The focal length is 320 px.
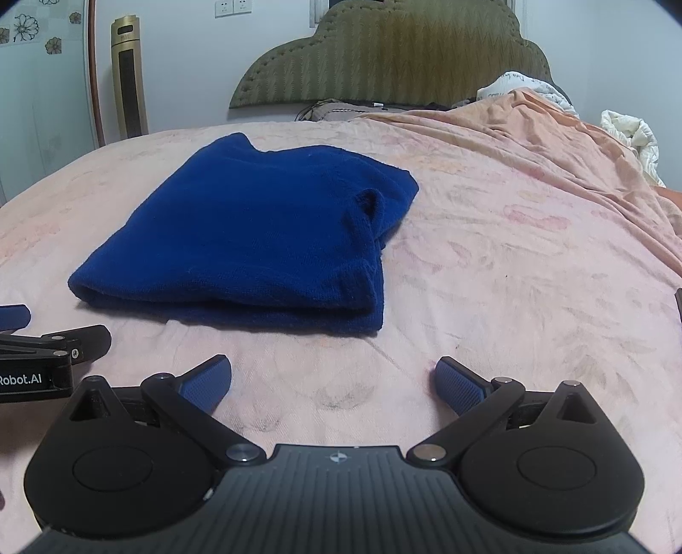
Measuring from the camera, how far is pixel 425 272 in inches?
8.09

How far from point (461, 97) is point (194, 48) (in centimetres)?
135.3

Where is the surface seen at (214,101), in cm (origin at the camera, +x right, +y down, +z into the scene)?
(-58.6, -87.2, 122.3)

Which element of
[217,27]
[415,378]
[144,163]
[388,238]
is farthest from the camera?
[217,27]

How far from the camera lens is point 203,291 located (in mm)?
152

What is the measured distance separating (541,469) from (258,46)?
1.60 m

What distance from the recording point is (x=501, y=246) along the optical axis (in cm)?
23.1

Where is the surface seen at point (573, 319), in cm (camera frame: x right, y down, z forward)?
(15.0, 2.1, 16.2)

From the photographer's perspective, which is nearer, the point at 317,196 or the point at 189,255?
the point at 189,255

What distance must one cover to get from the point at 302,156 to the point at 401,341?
0.24 meters

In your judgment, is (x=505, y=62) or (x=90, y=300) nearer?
(x=90, y=300)

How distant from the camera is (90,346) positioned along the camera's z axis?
12.9 cm

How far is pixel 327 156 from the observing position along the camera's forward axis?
0.30 metres

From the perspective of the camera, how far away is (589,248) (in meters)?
0.23

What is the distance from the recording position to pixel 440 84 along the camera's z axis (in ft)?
4.28

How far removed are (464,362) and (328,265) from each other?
86 millimetres

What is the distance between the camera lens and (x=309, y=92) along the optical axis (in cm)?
126.2

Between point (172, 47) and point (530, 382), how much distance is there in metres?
1.69

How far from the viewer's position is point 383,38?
113.8cm

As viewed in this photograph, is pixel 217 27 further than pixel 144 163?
Yes

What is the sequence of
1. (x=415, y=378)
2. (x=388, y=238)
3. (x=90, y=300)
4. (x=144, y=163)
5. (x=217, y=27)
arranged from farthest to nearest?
(x=217, y=27) > (x=144, y=163) > (x=388, y=238) > (x=90, y=300) > (x=415, y=378)

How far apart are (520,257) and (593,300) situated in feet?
0.23

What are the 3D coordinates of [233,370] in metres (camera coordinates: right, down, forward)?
(-0.050, 0.040, 0.142)
